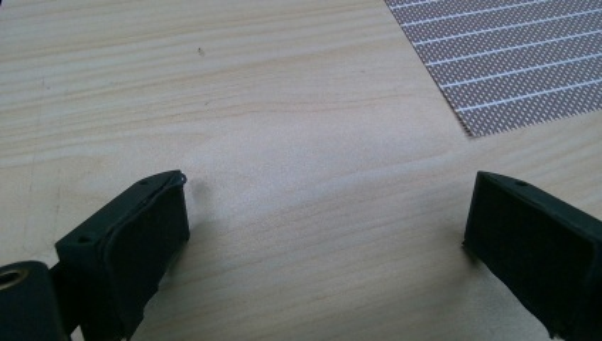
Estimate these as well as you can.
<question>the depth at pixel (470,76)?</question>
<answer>approx. 12.7 centimetres</answer>
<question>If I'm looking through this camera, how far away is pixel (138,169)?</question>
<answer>approx. 10.8 centimetres</answer>
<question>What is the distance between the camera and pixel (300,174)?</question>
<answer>approx. 10.7 centimetres</answer>
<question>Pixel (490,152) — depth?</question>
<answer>approx. 11.1 centimetres</answer>
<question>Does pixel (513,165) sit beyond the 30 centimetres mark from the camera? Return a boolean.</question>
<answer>false</answer>
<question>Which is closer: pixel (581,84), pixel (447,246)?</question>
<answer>pixel (447,246)</answer>
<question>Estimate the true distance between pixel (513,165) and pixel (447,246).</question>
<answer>approx. 4.1 centimetres</answer>
